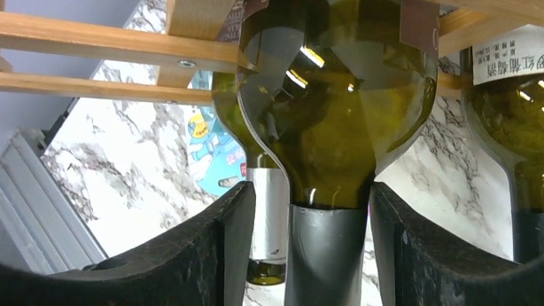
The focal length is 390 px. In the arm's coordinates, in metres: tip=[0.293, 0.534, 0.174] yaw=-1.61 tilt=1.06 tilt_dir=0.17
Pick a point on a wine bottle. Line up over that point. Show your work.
Wine bottle: at (266, 267)
Where the gripper would land: (313, 190)
Offset right in the image: about -0.057 m
Offset up in the image: about -0.041 m
Image right, in the arm's axes = (cos(yaw), sin(yaw)) = (cos(-1.61), sin(-1.61)) = (-0.039, -0.999)
Image up, in the arm's axes = (-sin(yaw), cos(yaw)) = (0.999, -0.039)
Move = offset right * image right + offset up * image up = -0.057 * (-0.039, -0.999) + (-0.041) * (0.999, -0.039) = (-0.039, 0.059) m
Goal = tip + move = (0.293, 0.534) + (-0.039, 0.059) = (0.254, 0.593) m
Length of the move = sqrt((-0.039)^2 + 0.059^2) = 0.071 m
Already lined up (within 0.02 m)? 0.071 >= 0.02, so no
